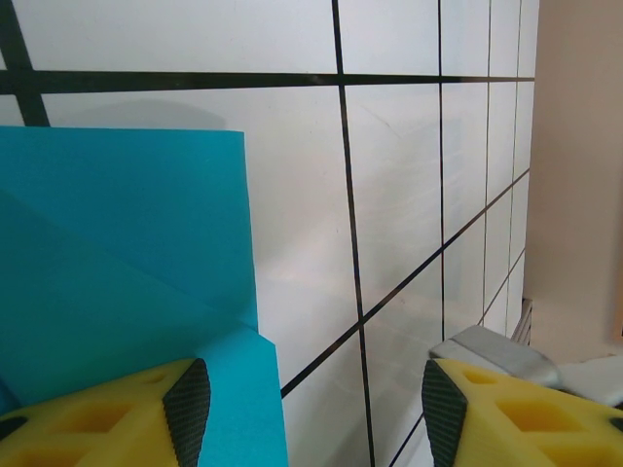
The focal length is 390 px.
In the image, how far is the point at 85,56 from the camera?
0.07 metres

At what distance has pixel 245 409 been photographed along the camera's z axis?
0.11 meters

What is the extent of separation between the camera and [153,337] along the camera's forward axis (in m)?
0.08

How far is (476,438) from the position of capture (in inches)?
2.57

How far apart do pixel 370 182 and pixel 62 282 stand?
0.12 metres

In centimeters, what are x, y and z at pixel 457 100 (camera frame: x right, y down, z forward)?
(9.1, -8.4, 23.8)

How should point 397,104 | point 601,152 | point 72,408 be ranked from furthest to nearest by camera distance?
point 601,152
point 397,104
point 72,408

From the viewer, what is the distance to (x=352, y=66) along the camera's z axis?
0.14m

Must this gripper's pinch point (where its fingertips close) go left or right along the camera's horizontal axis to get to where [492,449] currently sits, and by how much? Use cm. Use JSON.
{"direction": "right", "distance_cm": 2.7}

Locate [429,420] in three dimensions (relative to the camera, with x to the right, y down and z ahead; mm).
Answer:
(28, 43, 89)

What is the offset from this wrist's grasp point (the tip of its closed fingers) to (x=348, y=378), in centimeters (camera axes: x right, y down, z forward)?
(1.6, 2.8, 7.2)

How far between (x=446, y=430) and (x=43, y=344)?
8.0 centimetres

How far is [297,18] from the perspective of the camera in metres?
0.12

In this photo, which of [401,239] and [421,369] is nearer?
[401,239]

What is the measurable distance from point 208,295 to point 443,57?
19.3 centimetres

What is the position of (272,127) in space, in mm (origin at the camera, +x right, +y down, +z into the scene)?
(-11, -32, 115)

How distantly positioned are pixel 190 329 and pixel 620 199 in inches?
21.81

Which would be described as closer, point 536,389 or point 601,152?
point 536,389

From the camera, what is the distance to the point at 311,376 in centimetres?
14.4

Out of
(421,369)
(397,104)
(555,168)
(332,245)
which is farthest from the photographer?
(555,168)

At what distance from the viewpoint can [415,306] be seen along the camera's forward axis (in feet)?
0.71

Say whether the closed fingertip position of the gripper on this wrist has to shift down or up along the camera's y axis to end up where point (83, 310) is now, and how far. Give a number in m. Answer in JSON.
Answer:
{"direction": "up", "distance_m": 0.020}

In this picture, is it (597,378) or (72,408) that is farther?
(597,378)

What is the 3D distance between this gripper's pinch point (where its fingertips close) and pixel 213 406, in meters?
0.03

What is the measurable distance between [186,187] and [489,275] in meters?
0.33

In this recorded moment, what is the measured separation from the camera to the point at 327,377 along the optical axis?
15.3 cm

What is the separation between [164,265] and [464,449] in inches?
2.77
